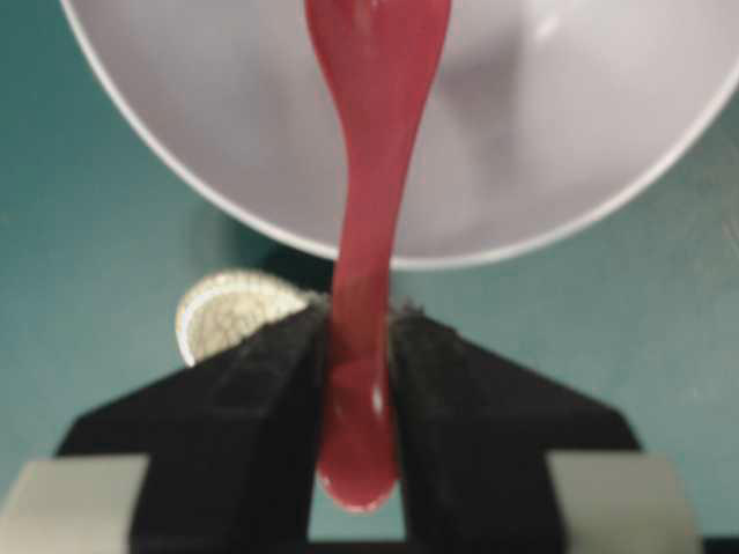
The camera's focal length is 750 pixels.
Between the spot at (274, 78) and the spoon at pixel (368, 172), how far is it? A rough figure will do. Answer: Approx. 6 centimetres.
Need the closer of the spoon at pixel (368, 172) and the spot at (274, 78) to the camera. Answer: The spoon at pixel (368, 172).
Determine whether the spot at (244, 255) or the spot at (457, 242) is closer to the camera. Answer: The spot at (457, 242).
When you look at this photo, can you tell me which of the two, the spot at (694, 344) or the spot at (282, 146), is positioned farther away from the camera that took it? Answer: The spot at (694, 344).
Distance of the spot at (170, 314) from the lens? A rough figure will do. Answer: Approx. 30 centimetres.
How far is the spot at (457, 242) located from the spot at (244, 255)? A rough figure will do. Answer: Approx. 12 centimetres.
